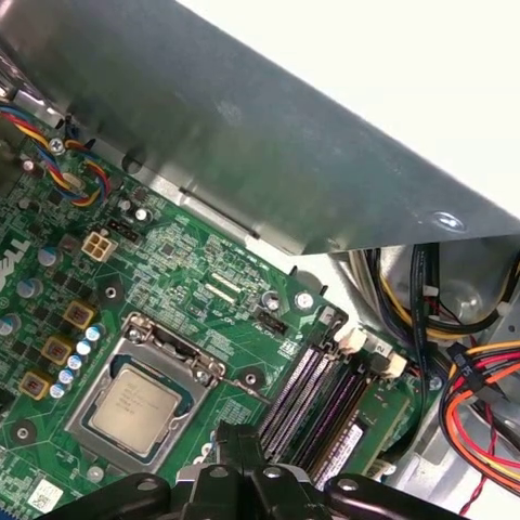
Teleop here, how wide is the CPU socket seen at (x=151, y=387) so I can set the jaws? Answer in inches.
Just about 1.8 inches.
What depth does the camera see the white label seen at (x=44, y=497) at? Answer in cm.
About 19.4 centimetres.
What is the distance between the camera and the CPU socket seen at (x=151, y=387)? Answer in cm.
Maybe 19.0 centimetres.
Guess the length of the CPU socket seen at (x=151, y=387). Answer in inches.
That's around 2.5 inches.
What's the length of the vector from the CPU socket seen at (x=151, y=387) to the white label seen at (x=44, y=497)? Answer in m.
Approximately 0.072 metres.
